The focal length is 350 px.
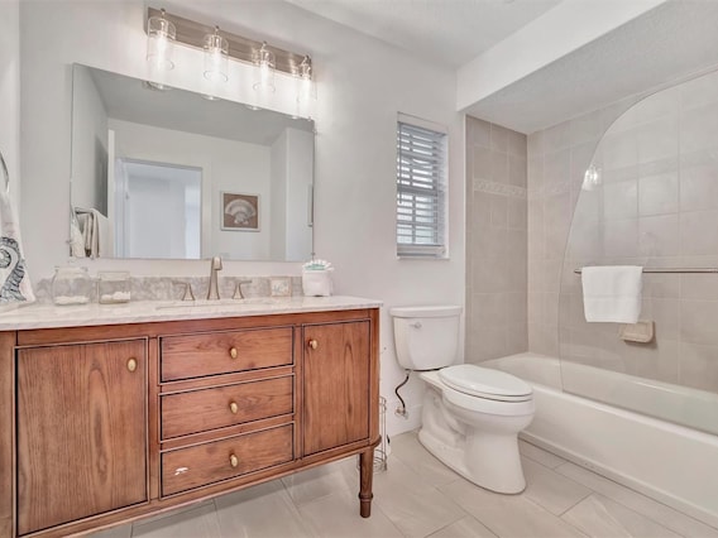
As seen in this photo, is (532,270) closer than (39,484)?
No

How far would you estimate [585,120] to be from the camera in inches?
102

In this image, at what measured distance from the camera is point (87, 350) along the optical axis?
3.24 feet

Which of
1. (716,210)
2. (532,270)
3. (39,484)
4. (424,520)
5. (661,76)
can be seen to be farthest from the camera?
(532,270)

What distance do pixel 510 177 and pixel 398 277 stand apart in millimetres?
1376

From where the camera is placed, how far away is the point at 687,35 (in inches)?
68.9

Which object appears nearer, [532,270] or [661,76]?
[661,76]

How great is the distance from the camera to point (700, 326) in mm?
1790

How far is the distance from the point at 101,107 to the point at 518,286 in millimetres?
2916

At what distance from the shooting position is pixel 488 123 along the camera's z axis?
2.71m

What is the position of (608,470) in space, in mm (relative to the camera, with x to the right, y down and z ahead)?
(1236, 999, 1762)

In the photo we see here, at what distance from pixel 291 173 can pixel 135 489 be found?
4.79 feet

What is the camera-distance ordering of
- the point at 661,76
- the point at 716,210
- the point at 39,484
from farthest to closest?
the point at 661,76, the point at 716,210, the point at 39,484

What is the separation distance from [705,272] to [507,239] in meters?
1.21

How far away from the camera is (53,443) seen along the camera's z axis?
0.95m

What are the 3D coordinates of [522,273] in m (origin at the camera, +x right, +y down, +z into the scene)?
(1.36, 0.04, 2.94)

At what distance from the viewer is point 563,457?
6.42 feet

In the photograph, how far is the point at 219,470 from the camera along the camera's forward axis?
1.19 metres

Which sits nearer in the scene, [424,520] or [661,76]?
[424,520]

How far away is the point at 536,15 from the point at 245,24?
1.58 meters

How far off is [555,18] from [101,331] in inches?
99.6

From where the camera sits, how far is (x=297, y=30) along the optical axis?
6.24ft

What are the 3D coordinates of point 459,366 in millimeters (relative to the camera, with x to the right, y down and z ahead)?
(571, 557, 2007)
